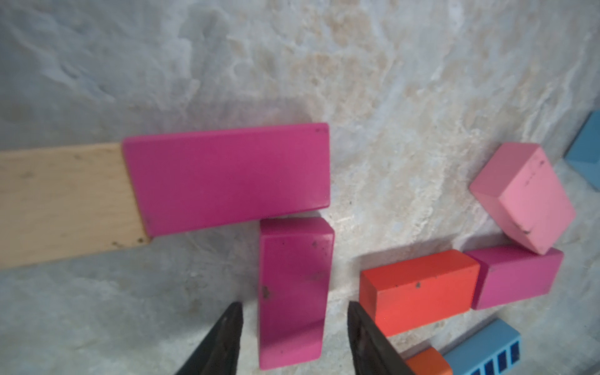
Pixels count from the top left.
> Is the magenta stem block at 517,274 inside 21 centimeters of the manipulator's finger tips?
Yes.
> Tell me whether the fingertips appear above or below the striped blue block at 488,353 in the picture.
The fingertips appear above the striped blue block at 488,353 in the picture.
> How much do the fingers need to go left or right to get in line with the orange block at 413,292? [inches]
That's 2.2 inches right.
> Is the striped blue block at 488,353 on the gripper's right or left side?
Right, as far as I can tell.
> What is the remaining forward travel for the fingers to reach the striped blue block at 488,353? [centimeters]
It's 1.7 centimeters.
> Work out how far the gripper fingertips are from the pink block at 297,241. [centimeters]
3.7 centimeters in a straight line.
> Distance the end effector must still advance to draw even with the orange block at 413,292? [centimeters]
The orange block at 413,292: 0.7 centimeters.
